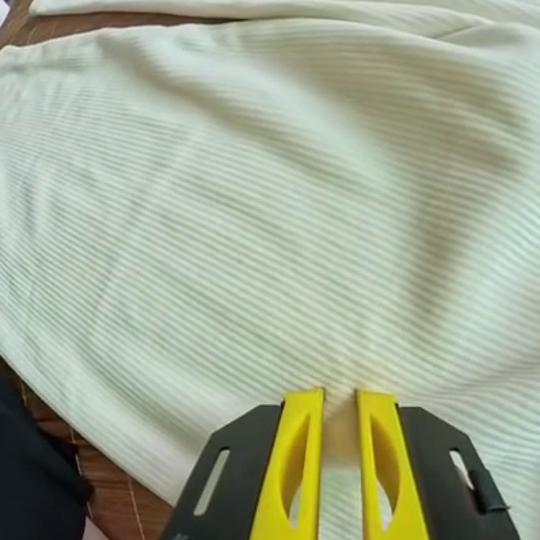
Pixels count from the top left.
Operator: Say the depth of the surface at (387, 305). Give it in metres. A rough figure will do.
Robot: approximately 0.14 m
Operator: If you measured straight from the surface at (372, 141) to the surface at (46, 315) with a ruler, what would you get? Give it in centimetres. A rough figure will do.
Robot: approximately 20 cm
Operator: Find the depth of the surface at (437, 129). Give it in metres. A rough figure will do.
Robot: approximately 0.14 m
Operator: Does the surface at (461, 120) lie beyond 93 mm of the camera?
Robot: yes
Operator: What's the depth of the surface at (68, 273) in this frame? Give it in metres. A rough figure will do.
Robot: approximately 0.22 m
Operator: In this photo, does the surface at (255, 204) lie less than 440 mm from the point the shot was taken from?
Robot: yes
